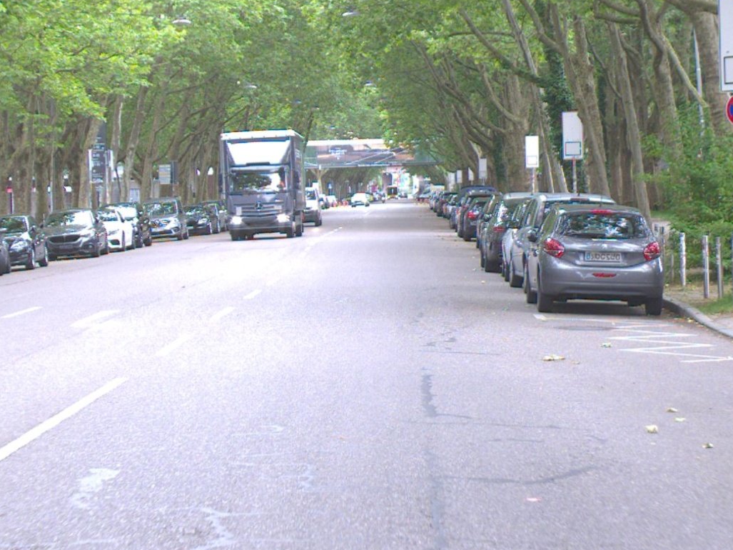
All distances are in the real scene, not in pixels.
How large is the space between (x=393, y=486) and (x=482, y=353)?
10884 millimetres

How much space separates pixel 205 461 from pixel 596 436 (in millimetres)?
2914

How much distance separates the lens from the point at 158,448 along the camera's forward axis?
1539 centimetres

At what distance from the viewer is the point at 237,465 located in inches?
565

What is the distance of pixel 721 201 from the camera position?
3833 cm

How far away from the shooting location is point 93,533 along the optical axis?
1140 cm

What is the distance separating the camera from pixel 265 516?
38.8 ft

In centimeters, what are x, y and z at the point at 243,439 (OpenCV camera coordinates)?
(-80, 106, 1591)

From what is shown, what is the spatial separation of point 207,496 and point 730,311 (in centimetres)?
1922

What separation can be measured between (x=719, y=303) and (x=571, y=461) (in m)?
18.3

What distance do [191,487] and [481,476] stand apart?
1.67 m

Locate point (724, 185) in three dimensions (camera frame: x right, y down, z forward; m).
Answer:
(5.62, -1.40, 38.49)

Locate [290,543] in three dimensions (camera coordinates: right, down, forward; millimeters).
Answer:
(-340, 1195, 10988)

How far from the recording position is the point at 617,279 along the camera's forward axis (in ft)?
107

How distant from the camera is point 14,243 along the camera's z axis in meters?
56.5

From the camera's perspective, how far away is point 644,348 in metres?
25.3

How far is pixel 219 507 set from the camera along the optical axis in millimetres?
12408
